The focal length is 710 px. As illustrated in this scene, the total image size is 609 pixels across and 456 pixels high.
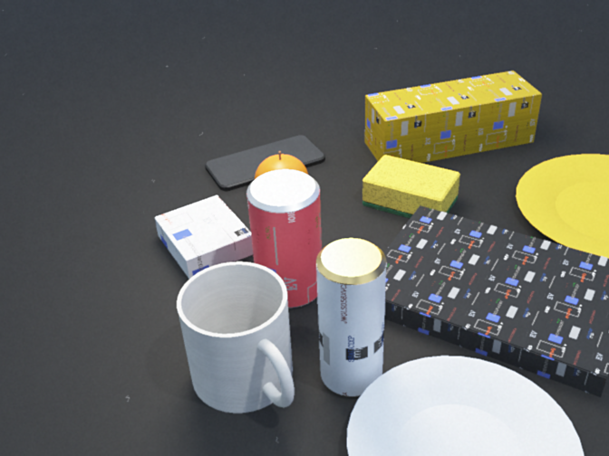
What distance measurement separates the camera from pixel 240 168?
2.889ft

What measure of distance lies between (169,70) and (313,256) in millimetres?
605

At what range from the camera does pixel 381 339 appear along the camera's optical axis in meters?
0.573

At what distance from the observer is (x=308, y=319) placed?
2.215ft

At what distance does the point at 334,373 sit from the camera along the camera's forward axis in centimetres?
58.3

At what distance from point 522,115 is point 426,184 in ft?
0.629

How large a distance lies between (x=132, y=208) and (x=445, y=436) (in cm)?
45.7

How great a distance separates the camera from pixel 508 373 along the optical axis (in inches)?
23.13

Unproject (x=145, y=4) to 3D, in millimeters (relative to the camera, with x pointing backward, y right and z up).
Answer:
(-1397, -314, 442)

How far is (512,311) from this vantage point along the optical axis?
0.640 metres

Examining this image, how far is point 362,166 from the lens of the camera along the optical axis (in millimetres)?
887

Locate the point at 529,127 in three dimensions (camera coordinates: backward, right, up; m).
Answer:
(-0.900, 0.283, 0.127)

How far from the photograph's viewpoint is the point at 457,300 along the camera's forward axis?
654 millimetres

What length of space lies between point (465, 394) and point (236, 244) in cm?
27.9

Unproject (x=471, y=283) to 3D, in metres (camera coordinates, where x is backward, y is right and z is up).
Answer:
(-0.671, 0.157, -0.052)

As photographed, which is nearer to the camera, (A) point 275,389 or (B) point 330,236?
(A) point 275,389

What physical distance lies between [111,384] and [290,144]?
0.419 meters

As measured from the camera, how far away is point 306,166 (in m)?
0.889

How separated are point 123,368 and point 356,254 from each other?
0.247 m
